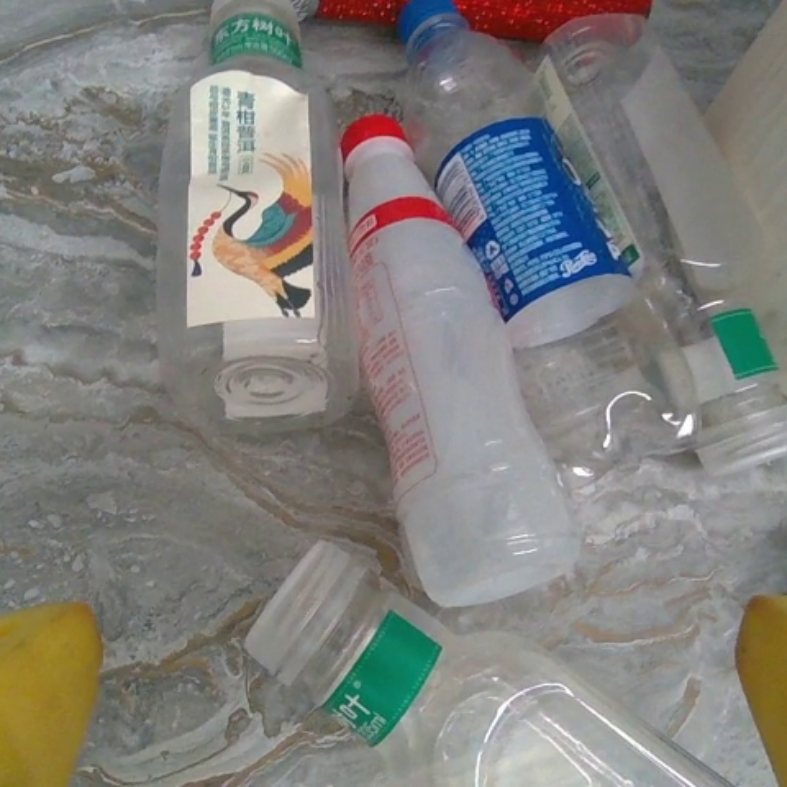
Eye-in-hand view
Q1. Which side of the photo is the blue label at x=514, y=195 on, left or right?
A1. right

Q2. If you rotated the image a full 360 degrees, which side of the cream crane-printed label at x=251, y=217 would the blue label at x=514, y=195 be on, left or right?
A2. right

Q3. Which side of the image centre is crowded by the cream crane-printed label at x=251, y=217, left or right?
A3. left

